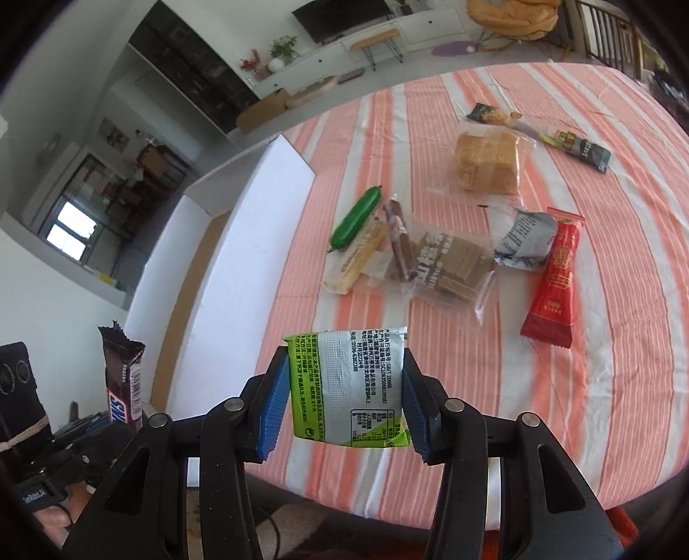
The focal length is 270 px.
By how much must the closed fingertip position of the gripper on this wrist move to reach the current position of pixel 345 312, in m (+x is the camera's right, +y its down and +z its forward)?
(0.003, -0.008, 0.147)

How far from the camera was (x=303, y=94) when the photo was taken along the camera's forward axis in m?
2.210

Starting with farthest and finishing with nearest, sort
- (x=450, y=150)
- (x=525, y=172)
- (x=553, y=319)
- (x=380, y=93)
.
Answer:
(x=380, y=93) → (x=450, y=150) → (x=525, y=172) → (x=553, y=319)

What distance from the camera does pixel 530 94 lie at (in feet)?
0.888

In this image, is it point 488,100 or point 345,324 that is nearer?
point 345,324

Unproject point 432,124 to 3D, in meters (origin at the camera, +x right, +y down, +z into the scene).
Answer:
(0.145, -0.255, 0.345)

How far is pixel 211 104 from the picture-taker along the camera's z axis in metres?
2.599

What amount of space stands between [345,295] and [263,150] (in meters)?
0.266

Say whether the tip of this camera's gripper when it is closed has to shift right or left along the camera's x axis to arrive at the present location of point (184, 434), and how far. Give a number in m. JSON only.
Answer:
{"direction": "left", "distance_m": 0.050}

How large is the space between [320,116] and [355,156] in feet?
0.893

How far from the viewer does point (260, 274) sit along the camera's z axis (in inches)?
12.58

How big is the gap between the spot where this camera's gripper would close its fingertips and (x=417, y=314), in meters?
0.127

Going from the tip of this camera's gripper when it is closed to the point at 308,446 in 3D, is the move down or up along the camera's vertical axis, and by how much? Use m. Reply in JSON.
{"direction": "down", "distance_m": 0.122}

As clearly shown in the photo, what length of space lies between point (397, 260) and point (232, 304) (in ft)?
0.602

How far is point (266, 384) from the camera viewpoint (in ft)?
0.278

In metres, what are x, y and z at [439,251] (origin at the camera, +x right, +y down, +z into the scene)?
(0.089, -0.031, 0.226)

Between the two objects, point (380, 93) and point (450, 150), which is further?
point (380, 93)

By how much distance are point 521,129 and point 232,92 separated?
3481 millimetres

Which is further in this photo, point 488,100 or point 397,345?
point 488,100

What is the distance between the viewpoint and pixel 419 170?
0.314 m

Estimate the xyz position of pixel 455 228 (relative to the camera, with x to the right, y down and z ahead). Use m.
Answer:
(0.119, -0.059, 0.253)

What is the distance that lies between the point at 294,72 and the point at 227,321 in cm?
300.1

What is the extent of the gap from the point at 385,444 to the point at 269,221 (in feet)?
0.998

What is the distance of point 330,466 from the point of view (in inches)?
8.17

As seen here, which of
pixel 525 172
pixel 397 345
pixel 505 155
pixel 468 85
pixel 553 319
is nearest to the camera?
pixel 397 345

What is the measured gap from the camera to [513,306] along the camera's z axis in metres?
0.192

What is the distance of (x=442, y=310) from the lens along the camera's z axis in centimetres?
22.5
